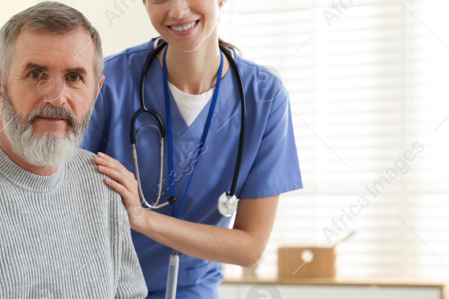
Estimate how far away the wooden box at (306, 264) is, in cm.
338.5
